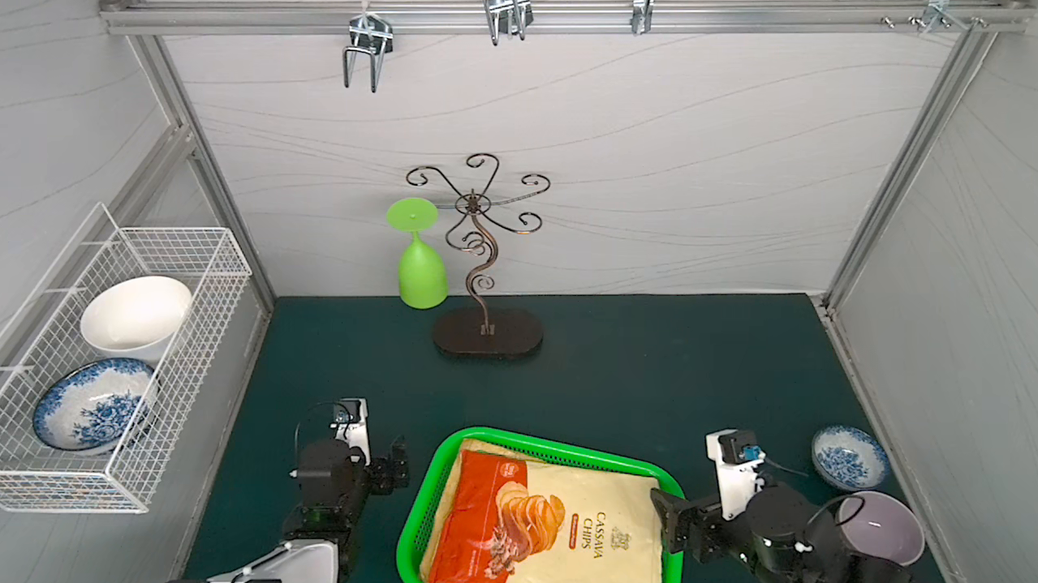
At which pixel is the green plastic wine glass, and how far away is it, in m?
(421, 289), 0.987 m
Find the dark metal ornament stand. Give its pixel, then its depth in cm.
(462, 333), 117.1 cm
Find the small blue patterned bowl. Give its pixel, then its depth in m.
(851, 458), 0.993 m
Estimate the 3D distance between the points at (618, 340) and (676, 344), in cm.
11.5
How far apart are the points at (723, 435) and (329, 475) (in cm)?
44.6
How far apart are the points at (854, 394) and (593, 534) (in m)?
0.624
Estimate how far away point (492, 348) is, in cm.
114.8
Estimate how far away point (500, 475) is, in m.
0.838
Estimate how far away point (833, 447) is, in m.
0.998
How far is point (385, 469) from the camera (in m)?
0.826
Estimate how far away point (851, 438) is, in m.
0.990
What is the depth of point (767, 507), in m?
0.555
